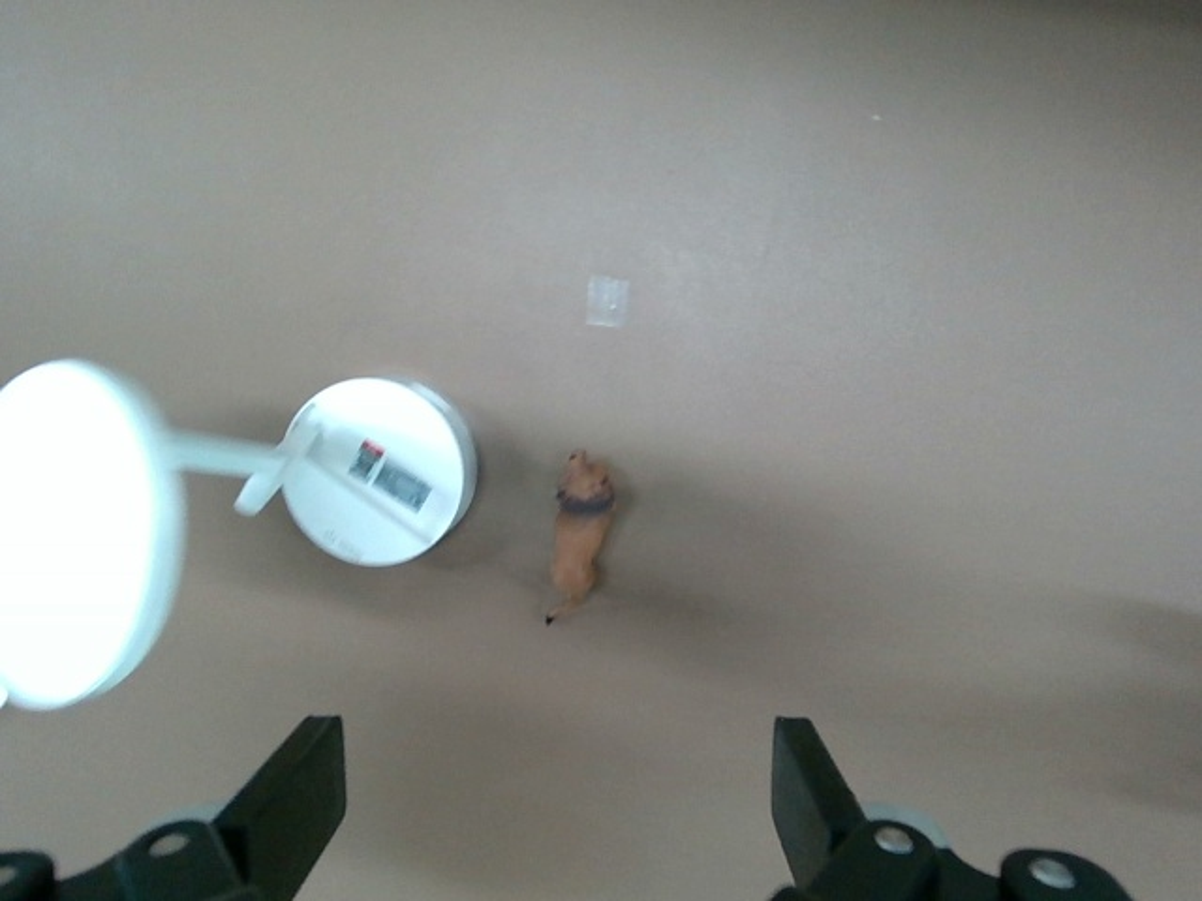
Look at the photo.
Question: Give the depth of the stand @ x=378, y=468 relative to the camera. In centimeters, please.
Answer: around 46.0 cm

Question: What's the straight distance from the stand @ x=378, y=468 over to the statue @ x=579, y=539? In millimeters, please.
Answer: around 140 mm

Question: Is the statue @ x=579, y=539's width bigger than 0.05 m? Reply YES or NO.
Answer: NO

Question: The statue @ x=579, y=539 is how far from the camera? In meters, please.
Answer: around 0.425 m

